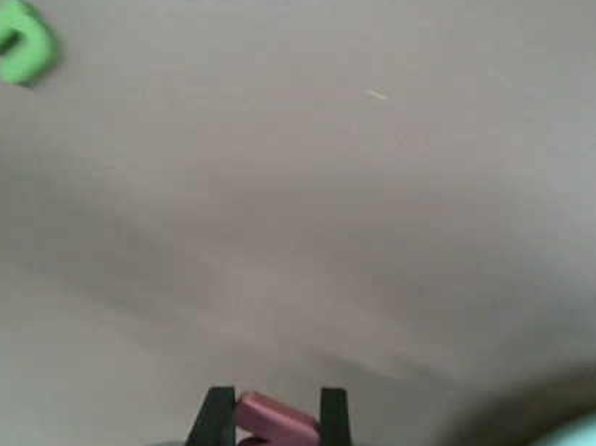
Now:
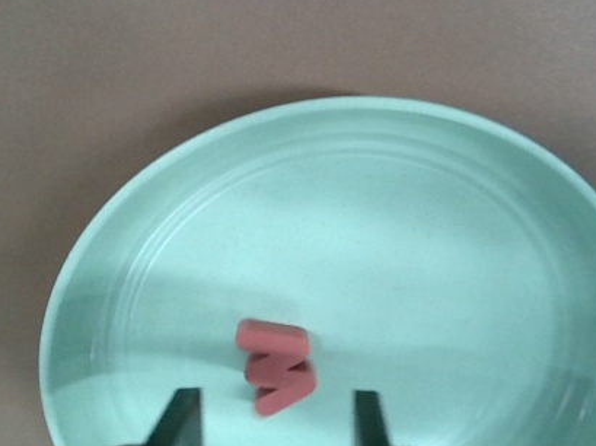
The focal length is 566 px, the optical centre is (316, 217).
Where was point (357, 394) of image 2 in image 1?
on the gripper
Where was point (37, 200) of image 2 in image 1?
[478, 399]
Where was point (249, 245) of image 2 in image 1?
out of view
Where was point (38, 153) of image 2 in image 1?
[496, 370]
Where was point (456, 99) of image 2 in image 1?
out of view
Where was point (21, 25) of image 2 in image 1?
[528, 288]
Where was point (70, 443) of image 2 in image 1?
out of view
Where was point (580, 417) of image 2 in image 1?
out of view
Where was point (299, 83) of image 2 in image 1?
out of view
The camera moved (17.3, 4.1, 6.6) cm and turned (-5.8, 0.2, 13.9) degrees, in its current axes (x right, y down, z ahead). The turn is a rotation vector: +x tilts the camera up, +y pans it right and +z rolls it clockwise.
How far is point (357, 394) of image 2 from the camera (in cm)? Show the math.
In image 1: it moves with the camera, so can't triangulate
Estimated depth ≈ 15.4 cm
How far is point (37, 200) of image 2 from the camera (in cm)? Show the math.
In image 1: (478, 399)
Lens distortion: small
Without the rotation = (478, 399) rotated by (5.8, -0.2, -13.9) degrees = (503, 296)
Shift in x = 503 − 37 = 466 px
Pixels from centre = 503 − 316 = 187 px
Depth = (focal length × move right − pixels from centre × move ahead) / shift = (566 × 17.3 − 187 × 6.6) / 466 = (9791.8 − 1234.2) / 466 = 8557.6 / 466 = 18.4 cm
